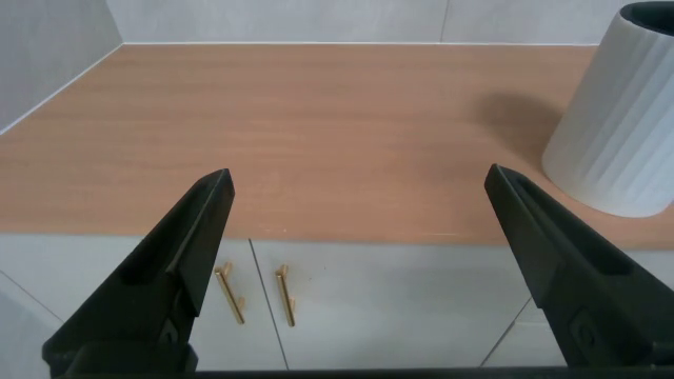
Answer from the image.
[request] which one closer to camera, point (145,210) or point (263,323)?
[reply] point (145,210)
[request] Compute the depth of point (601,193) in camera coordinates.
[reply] 0.393 meters
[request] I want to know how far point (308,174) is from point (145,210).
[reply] 0.207 meters
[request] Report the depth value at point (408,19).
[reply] 0.797 meters
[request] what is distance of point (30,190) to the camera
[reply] 0.454 meters
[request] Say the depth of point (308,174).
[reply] 0.465 meters
